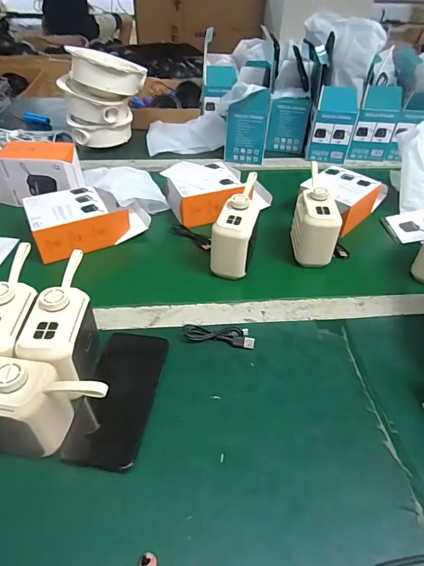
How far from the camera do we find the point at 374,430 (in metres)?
0.38

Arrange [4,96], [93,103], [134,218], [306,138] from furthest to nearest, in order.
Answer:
1. [4,96]
2. [306,138]
3. [93,103]
4. [134,218]

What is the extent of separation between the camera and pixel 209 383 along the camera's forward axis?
1.370 ft

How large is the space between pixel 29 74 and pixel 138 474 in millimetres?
1914

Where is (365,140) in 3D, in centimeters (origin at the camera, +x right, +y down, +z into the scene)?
(34.1, -31.5, 83.1)

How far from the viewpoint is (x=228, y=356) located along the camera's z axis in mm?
444

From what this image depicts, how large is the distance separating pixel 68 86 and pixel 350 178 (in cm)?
59.2

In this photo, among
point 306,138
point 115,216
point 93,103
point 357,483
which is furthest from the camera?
point 306,138

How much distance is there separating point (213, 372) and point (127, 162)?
558 mm

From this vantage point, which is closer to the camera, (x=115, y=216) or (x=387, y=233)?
(x=115, y=216)

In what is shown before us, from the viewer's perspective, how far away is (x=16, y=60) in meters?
1.72

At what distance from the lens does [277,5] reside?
2.21m

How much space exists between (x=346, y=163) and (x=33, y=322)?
0.76 meters

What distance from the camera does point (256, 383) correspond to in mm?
417

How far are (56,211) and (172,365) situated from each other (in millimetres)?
305

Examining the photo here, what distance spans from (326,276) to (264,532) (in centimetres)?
40.6

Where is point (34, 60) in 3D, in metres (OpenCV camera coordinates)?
(-0.821, -1.032, 1.735)

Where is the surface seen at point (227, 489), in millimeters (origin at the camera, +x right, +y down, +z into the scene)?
(13, 184, 333)

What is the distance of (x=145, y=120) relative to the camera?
91.0cm

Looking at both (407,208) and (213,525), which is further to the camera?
(407,208)

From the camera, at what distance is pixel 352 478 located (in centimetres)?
33.9

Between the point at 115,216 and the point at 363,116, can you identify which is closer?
the point at 115,216

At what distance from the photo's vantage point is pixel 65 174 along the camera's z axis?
0.64 m
